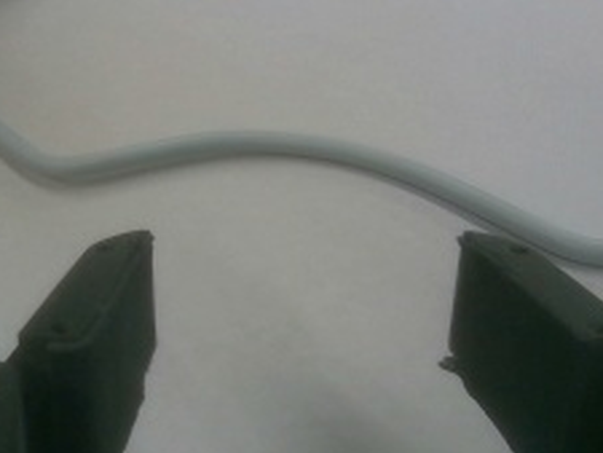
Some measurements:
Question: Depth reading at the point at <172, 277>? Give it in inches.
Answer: 7

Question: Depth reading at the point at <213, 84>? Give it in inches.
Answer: 9

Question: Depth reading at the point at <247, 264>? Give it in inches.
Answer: 7

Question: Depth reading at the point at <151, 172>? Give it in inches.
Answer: 8

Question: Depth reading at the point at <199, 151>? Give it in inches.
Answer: 8

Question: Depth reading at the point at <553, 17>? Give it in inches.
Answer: 10

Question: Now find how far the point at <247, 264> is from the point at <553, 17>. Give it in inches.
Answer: 7

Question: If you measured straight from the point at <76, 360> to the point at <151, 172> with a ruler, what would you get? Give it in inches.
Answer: 5

